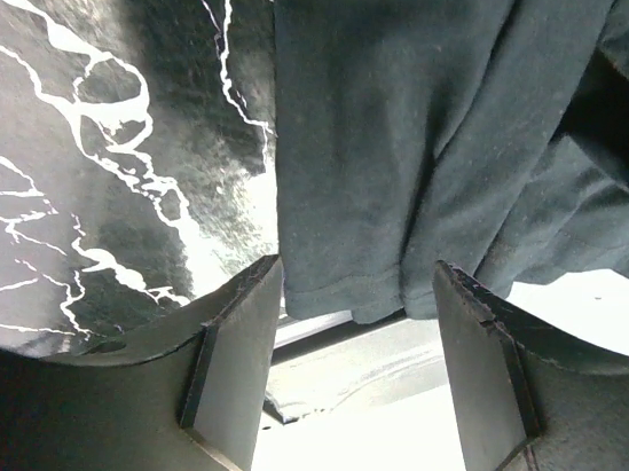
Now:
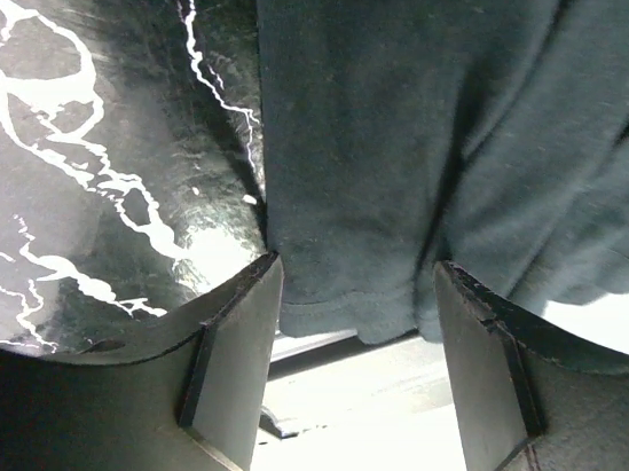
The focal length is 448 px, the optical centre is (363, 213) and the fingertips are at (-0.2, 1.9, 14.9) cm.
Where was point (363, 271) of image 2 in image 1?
[357, 256]
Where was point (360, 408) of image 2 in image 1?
[355, 391]
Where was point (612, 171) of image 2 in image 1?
[554, 164]
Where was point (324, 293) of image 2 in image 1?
[325, 279]
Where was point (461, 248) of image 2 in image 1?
[437, 232]
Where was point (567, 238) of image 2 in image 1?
[522, 221]
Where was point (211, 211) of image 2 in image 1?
[231, 207]
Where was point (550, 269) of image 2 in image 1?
[510, 247]
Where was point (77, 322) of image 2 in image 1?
[110, 310]
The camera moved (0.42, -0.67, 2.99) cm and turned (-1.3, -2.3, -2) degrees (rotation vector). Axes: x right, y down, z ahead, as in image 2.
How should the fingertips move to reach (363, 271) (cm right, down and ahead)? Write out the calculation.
Same point in image 1: (357, 256)
Lens distortion: small
Without the rotation = (357, 256) rotated by (1.3, 2.3, 2) degrees = (374, 246)
Parallax in y = 246 - 271 = -25 px
Pixels from centre = 246 - 213 = 33 px
Depth = (focal length * move down - pixels from centre * move ahead) / parallax = (448 * (-0.67) - 33 * 2.99) / (-25) = (-300.16 - 98.67) / (-25) = -398.83 / (-25) = 16.0 cm
Right of the camera = (x - centre x) * depth / focal length = (363 - 363) * 16.0 / 448 = 0.0 cm
Down from the camera = (y - centre y) * depth / focal length = (271 - 213) * 16.0 / 448 = 2.1 cm
Offset = (right, down, depth) - fingertips = (0.0, 2.1, 16.0) - (-0.2, 1.9, 14.9) = (0.2, 0.2, 1.1) cm
Would closing now pinch that exact spot? maybe
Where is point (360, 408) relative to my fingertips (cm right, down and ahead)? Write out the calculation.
Same point in image 1: (355, 391)
Lens distortion: small
Without the rotation = (355, 391) rotated by (1.3, 2.3, 2) degrees = (367, 379)
Parallax in y = 379 - 408 = -29 px
Pixels from centre = 379 - 213 = 166 px
Depth = (focal length * move down - pixels from centre * move ahead) / parallax = (448 * (-0.67) - 166 * 2.99) / (-29) = (-300.16 - 496.34) / (-29) = -796.5 / (-29) = 27.5 cm
Right of the camera = (x - centre x) * depth / focal length = (360 - 363) * 27.5 / 448 = -0.2 cm
Down from the camera = (y - centre y) * depth / focal length = (408 - 213) * 27.5 / 448 = 12.0 cm
Offset = (right, down, depth) - fingertips = (-0.2, 12.0, 27.5) - (-0.2, 1.9, 14.9) = (0.0, 10.1, 12.6) cm
Would closing now pinch that exact spot? no
